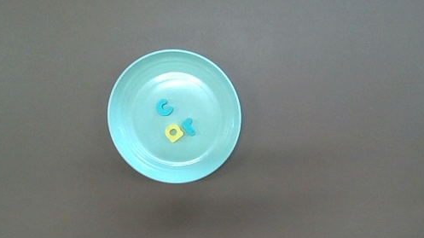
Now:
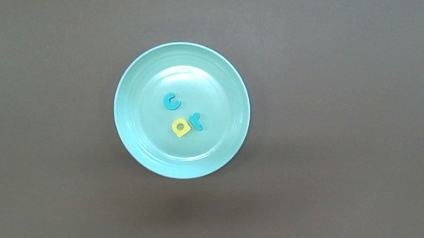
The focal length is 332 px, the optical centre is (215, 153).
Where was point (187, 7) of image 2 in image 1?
[177, 15]
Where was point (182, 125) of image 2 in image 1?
[174, 131]
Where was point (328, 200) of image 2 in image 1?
[321, 201]
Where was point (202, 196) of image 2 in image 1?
[196, 200]
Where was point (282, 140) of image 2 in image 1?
[274, 143]
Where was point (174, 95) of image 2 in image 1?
[166, 102]
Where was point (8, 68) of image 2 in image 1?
[4, 78]
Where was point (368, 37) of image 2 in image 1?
[355, 40]
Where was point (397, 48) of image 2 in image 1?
[384, 50]
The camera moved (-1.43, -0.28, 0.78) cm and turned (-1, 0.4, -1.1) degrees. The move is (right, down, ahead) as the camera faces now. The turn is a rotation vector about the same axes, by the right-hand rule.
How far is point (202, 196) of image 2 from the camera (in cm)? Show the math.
Same point in image 1: (196, 200)
Lens distortion: small
Without the rotation = (196, 200) rotated by (1, -0.4, 1.1) degrees = (193, 194)
Parallax in x = 193 - 202 = -9 px, too small to triangulate
Depth by eye ≈ 52.8 cm
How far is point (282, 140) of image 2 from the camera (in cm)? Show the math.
Same point in image 1: (274, 143)
Lens distortion: small
Without the rotation = (274, 143) rotated by (1, -0.4, 1.1) degrees = (272, 138)
Parallax in x = 272 - 282 = -10 px
Pixels from centre = 272 - 215 = 57 px
Depth = (focal length × move right - pixels from centre × move ahead) / parallax = (332 × (-1.43) - 57 × 0.78) / (-10) = (-474.76 - 44.46) / (-10) = -519.22 / (-10) = 51.9 cm
